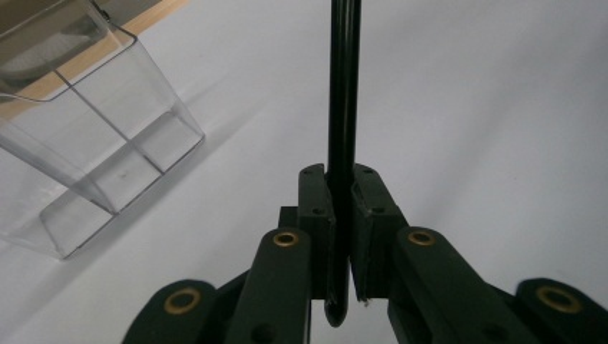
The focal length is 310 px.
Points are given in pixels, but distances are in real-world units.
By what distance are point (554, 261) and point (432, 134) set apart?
94 millimetres

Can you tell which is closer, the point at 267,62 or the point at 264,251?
the point at 264,251

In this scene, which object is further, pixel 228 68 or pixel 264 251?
pixel 228 68

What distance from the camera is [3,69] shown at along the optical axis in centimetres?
18.0

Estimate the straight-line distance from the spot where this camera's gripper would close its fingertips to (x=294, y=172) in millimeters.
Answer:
95

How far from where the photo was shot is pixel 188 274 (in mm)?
182

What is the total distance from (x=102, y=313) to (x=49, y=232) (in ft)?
0.220

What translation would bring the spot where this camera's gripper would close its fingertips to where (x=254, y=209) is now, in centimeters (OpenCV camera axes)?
(-4.1, 1.7, 8.4)

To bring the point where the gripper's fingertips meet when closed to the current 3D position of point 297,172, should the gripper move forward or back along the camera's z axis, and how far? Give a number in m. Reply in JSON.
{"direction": "forward", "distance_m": 0.093}

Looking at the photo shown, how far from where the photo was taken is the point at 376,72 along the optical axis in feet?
0.799

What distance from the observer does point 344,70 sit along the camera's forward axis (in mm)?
71

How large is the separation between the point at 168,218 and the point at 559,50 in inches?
11.61

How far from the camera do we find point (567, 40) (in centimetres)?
22.2

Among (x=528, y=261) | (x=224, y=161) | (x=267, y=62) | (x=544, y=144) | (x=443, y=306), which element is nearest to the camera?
(x=443, y=306)

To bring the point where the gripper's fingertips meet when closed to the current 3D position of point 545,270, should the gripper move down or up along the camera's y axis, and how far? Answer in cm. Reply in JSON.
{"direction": "down", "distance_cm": 3.9}

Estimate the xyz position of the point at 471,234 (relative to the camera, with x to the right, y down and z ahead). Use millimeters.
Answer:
(87, 33, 163)

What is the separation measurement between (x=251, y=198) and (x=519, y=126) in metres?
0.174

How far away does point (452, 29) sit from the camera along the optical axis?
0.253 meters

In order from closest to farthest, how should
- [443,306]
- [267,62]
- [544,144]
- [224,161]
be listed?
[443,306], [544,144], [224,161], [267,62]

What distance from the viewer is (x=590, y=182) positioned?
0.165 meters

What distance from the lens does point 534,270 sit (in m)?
0.148

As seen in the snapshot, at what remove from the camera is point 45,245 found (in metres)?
0.198

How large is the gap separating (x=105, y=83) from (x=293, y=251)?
0.527ft

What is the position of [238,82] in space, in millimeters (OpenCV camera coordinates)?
(-58, -78, 271)

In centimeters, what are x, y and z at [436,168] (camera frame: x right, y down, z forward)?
(8.0, -0.2, 18.8)

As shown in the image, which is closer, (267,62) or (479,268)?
(479,268)
